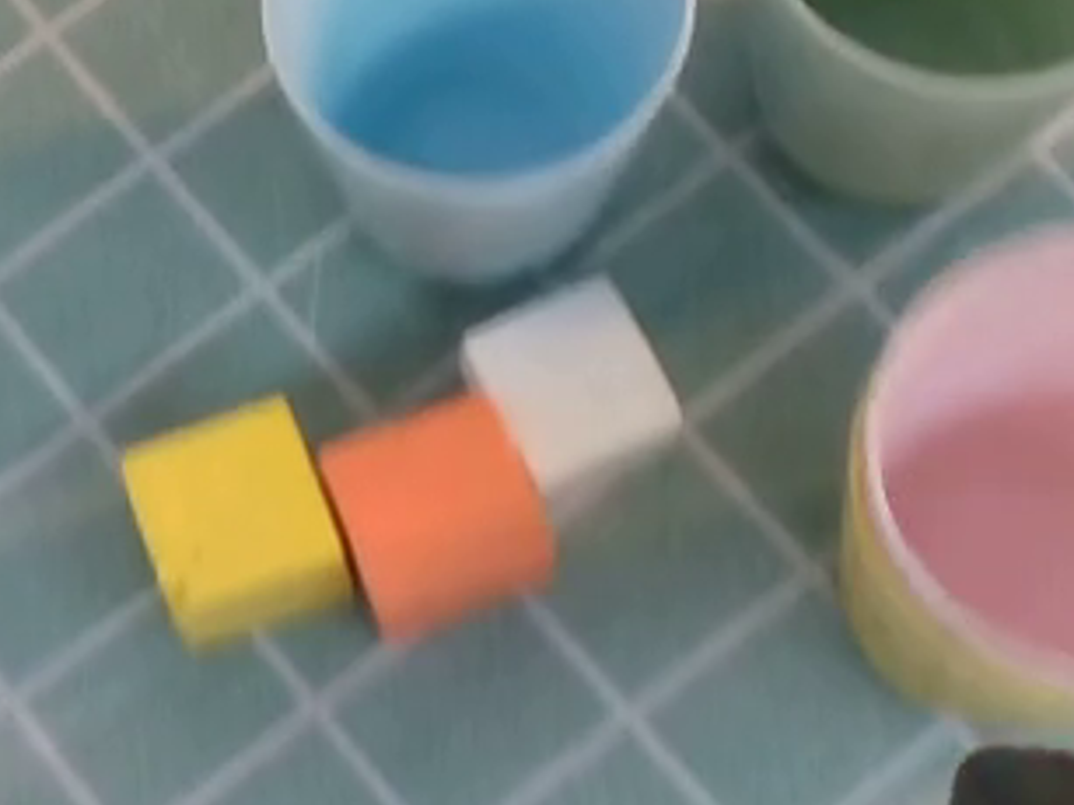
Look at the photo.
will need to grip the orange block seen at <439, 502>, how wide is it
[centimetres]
Approximately 3.8 centimetres.
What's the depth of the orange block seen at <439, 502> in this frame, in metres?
Approximately 0.400 metres.
